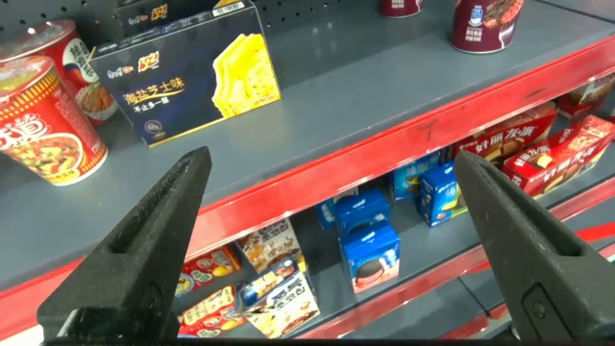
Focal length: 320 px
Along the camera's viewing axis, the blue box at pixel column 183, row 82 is 12.3 inches out.
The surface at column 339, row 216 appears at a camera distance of 22.6 inches.
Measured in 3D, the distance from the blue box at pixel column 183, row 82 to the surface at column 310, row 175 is 6.2 inches.
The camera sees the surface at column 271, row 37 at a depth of 19.4 inches.
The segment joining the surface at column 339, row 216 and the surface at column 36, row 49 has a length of 18.4 inches.
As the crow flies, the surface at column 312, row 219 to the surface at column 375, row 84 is 16.9 inches.
